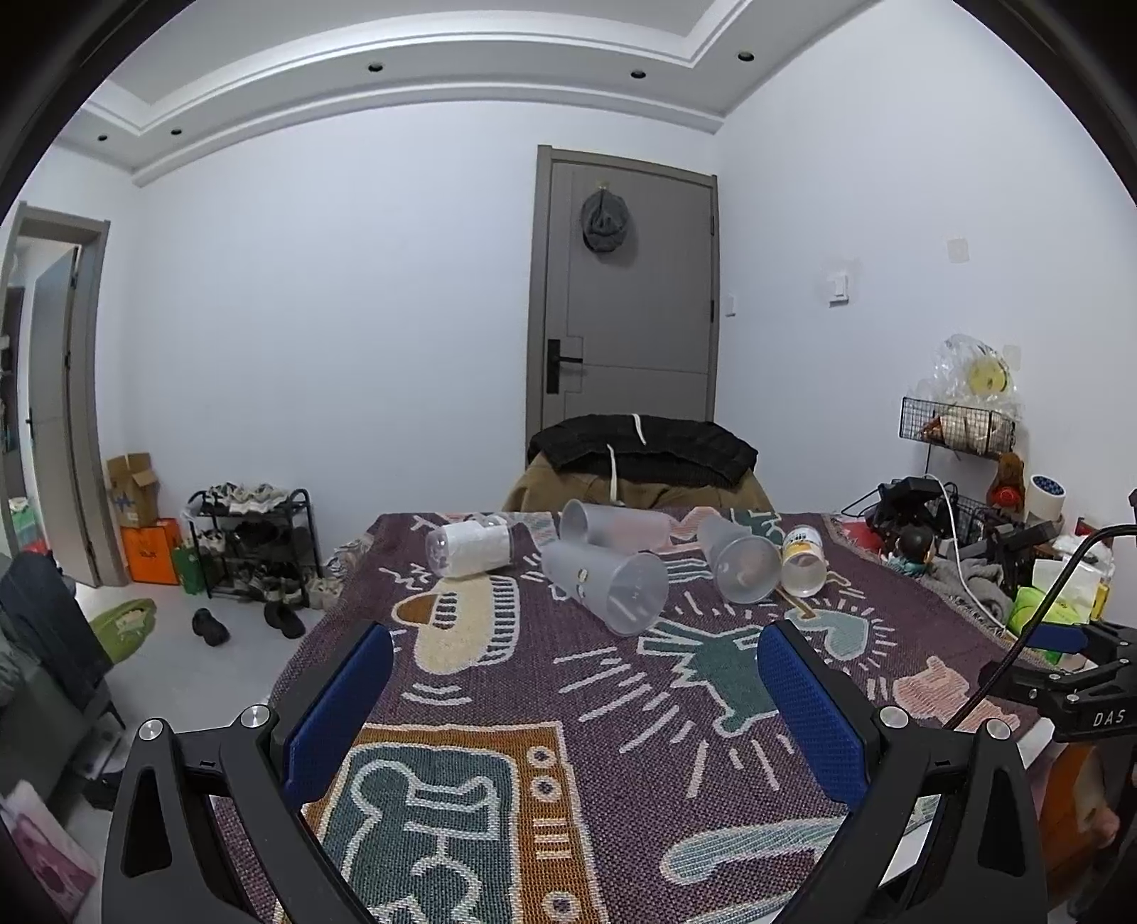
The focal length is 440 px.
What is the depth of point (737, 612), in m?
0.478
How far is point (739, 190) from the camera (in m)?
1.535
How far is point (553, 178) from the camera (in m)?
1.595
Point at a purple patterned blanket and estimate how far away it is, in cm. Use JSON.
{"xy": [551, 768], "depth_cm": 26.2}
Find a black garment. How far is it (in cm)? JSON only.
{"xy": [684, 453], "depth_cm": 92.1}
